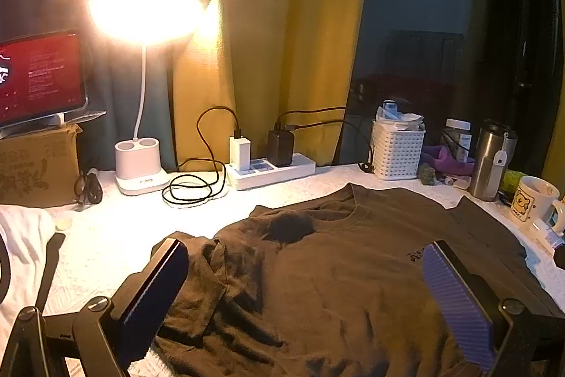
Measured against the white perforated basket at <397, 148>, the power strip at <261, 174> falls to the left in the image.
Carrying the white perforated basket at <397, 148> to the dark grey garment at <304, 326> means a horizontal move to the left in the frame.
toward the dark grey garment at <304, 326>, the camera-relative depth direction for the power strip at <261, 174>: closer
